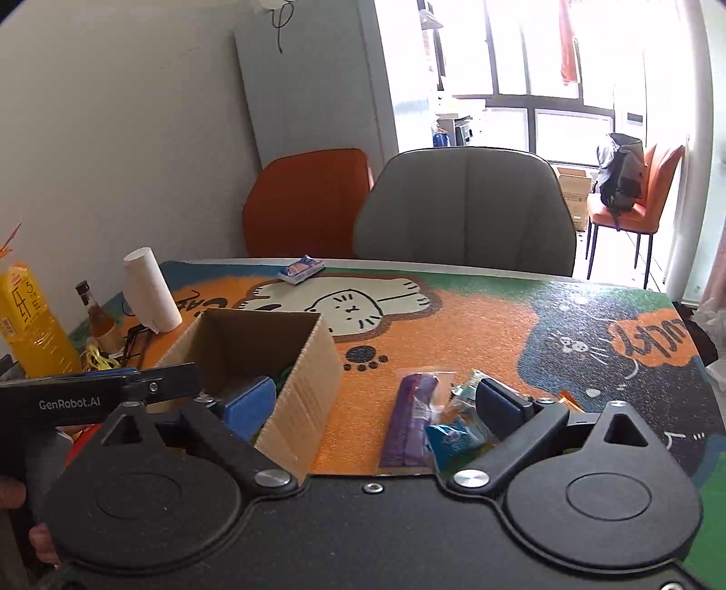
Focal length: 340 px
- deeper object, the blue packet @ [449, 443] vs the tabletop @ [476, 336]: The tabletop
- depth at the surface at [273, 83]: 92.2 centimetres
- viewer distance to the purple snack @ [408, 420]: 28.7 centimetres
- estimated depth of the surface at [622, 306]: 40.2 centimetres
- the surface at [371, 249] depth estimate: 73.3 centimetres
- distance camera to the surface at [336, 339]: 44.5 centimetres
